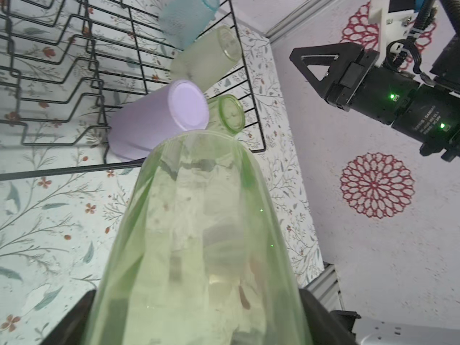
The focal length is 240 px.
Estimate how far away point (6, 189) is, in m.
0.274
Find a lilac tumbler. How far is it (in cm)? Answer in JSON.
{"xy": [170, 111], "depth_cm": 25.8}
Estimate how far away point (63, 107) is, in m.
0.334
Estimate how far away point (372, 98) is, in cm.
30.6
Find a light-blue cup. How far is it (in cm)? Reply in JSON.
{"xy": [187, 13], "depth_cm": 41.6}
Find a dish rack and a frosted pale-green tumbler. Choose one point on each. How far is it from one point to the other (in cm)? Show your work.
Dish rack: pixel (18, 44), depth ≈ 31.4 cm
Frosted pale-green tumbler: pixel (207, 60), depth ≈ 39.9 cm
Gap in the image plane ≈ 24.5 cm
Depth gap = 39.9 - 31.4 = 8.5 cm
Distance = sqrt(gap in the image plane^2 + depth gap^2) = sqrt(24.5^2 + 8.5^2) = 25.9 cm
